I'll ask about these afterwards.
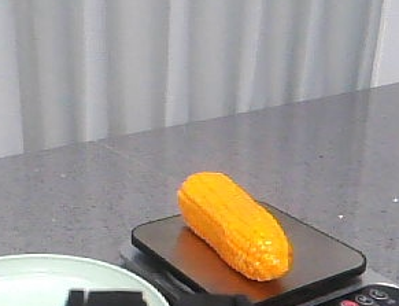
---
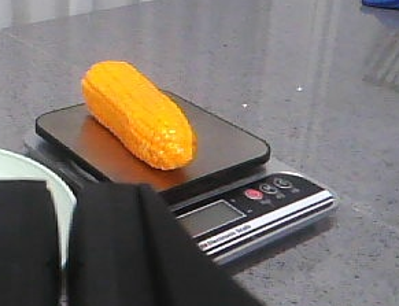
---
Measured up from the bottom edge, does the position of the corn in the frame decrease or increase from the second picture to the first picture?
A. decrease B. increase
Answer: A. decrease
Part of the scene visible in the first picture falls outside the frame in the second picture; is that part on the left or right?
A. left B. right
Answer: A. left
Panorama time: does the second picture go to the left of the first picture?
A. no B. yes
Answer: A. no
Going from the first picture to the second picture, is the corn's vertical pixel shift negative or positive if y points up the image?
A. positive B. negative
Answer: A. positive
